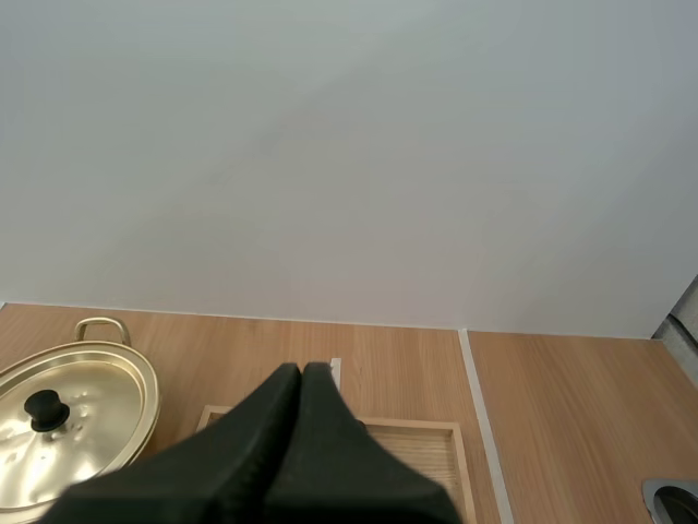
farther from lens, the tray at 420,448 or pixel 402,367: Pixel 402,367
nearest to cam (the pot at 65,420|pixel 154,175): The pot at 65,420
pixel 302,121 camera depth: 395 mm
closer one (pixel 207,357, pixel 88,464): Pixel 88,464
pixel 343,228 z-depth: 469 mm
estimated depth of pixel 169,224: 472 mm
